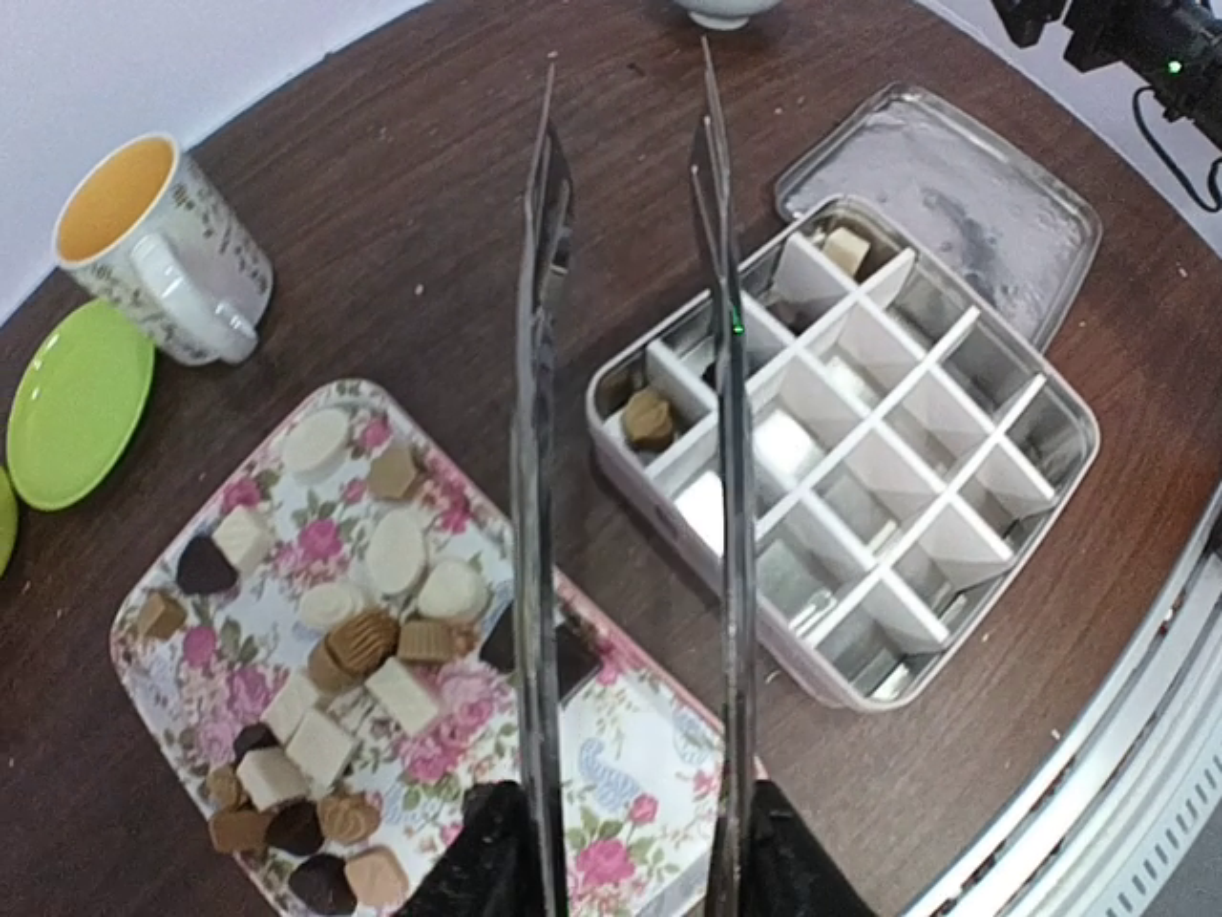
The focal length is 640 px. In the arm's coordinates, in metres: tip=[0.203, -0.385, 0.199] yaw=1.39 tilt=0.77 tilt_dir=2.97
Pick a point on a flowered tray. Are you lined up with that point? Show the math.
Flowered tray: at (642, 746)
Spot straight below the gripper: (636, 740)
Error right in the image ≈ 0.003 m
Error up in the image ≈ -0.003 m
Image right, in the arm's axes = (cos(yaw), sin(yaw)) = (cos(1.39), sin(1.39)) = (0.180, 0.984)
Image up, in the arm's axes = (-sin(yaw), cos(yaw)) = (-0.984, 0.180)
Move = error right · image right + error up · image up = 0.003 · (0.180, 0.984) + (-0.003) · (-0.984, 0.180) = (0.003, 0.002) m
New position = tip + move = (0.203, -0.385) + (0.003, 0.002) = (0.206, -0.383) m
Length of the move = √(0.003² + 0.002²) = 0.004 m
Lined up (within 0.02 m)? 0.004 < 0.02, so yes
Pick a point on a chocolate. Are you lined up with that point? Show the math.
Chocolate: at (205, 574)
Spot straight below the gripper: (636, 740)
Error right in the image ≈ -0.216 m
Error up in the image ≈ 0.063 m
Image right, in the arm's axes = (cos(yaw), sin(yaw)) = (cos(1.39), sin(1.39)) = (0.180, 0.984)
Image up, in the arm's axes = (-sin(yaw), cos(yaw)) = (-0.984, 0.180)
Move = error right · image right + error up · image up = -0.216 · (0.180, 0.984) + 0.063 · (-0.984, 0.180) = (-0.101, -0.201) m
New position = tip + move = (0.203, -0.385) + (-0.101, -0.201) = (0.102, -0.586) m
Length of the move = √((-0.101)² + (-0.201)²) = 0.225 m
Lined up (within 0.02 m)? 0.225 ≥ 0.02, so no
